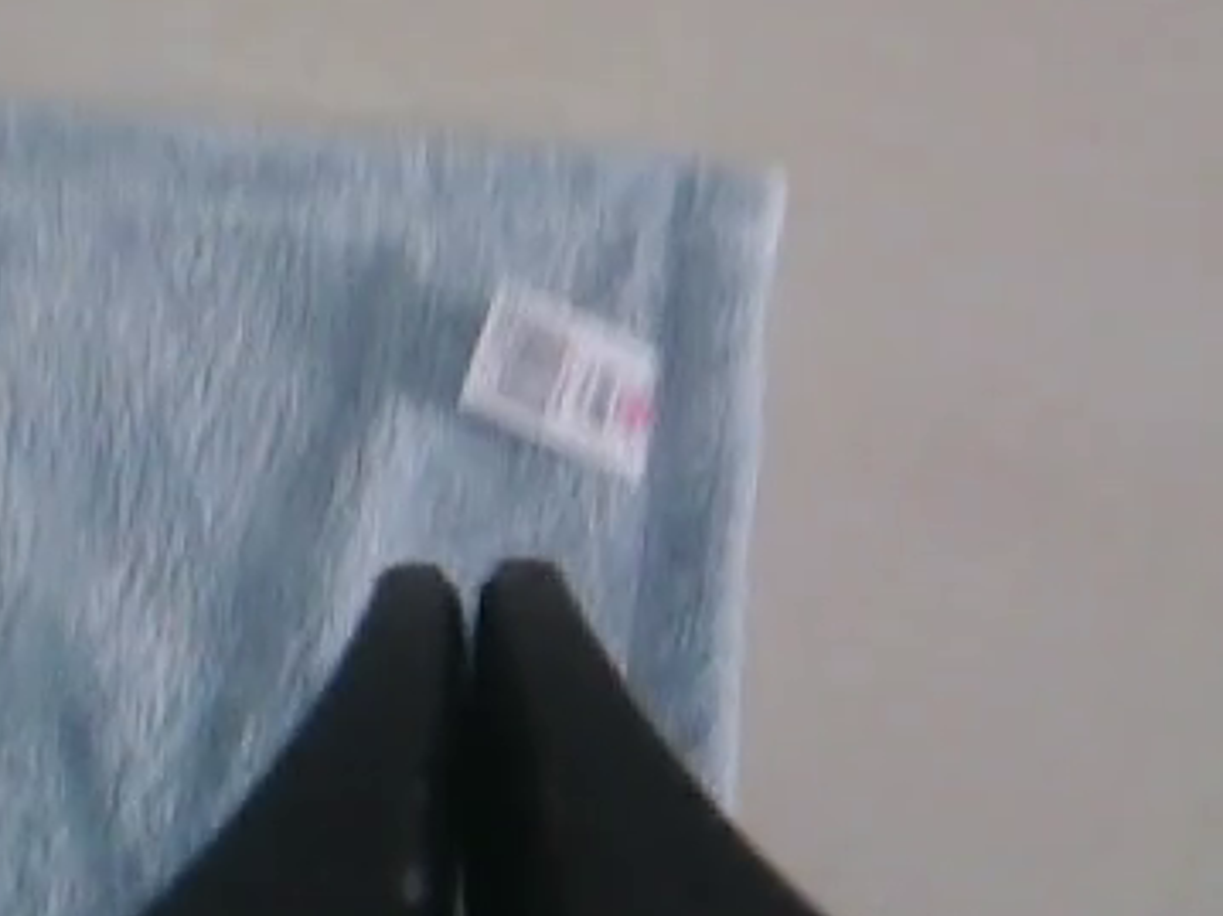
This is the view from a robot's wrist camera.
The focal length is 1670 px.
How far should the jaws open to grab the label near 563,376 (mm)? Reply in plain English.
A grasp on the label near 563,376 requires a jaw opening of about 42 mm.
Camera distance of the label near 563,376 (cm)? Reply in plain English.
From where the picture was taken, the label near 563,376 is about 37.7 cm away.
